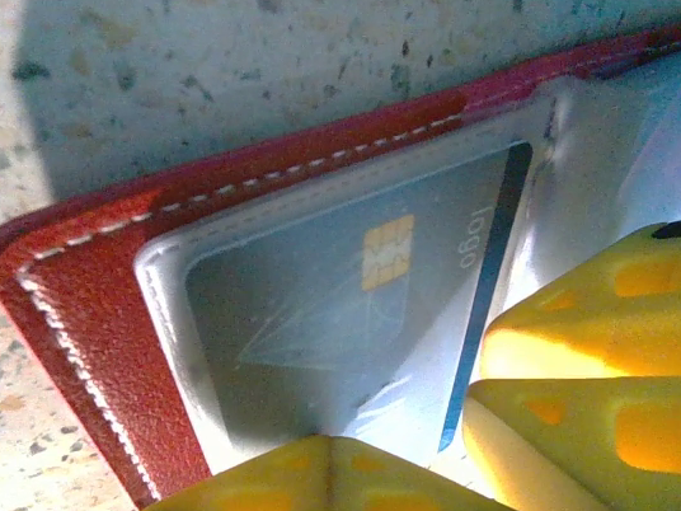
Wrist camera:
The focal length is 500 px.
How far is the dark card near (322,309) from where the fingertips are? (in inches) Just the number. 1.5
